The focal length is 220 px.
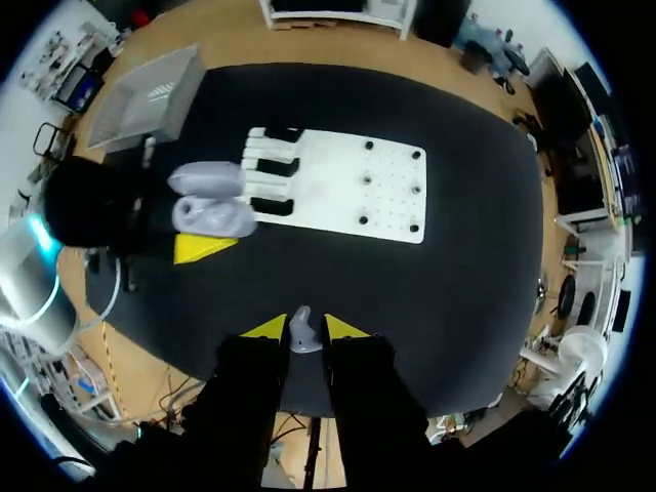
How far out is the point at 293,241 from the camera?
1.049 feet

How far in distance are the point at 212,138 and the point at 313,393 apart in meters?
0.49

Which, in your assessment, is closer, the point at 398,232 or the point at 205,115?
the point at 398,232

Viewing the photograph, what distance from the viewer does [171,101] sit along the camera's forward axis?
0.28 meters

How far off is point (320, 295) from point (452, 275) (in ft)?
0.73

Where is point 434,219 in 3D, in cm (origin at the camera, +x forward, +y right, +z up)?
(30.9, 19.1, 3.1)

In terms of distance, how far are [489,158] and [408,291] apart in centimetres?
31.8

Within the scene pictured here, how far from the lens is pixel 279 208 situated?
29.2 centimetres

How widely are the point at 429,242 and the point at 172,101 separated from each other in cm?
52.4

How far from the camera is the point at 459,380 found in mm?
292

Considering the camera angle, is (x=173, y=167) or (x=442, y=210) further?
(x=173, y=167)

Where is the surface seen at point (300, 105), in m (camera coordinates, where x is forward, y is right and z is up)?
(0.329, -0.024, 0.237)

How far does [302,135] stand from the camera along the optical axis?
1.047 ft

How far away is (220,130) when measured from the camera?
0.34 meters

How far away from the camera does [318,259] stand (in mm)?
317

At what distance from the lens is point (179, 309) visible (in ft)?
1.07

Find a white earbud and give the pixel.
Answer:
(300,330)
